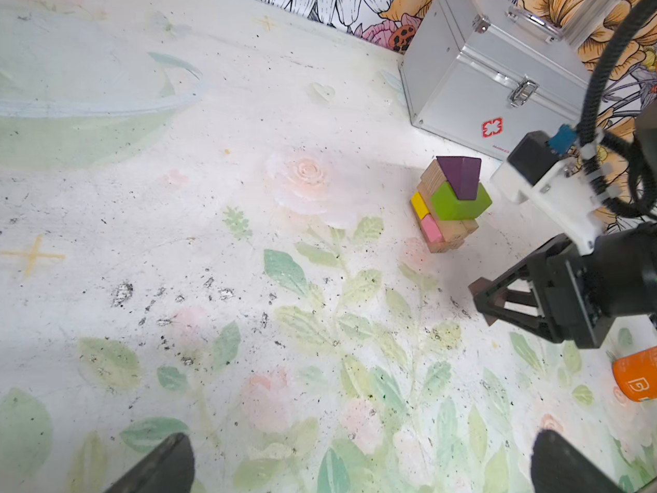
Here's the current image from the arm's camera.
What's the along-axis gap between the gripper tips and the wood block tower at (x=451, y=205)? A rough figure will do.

~296mm

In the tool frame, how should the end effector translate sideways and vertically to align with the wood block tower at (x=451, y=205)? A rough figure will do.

Right by 97mm, down by 37mm

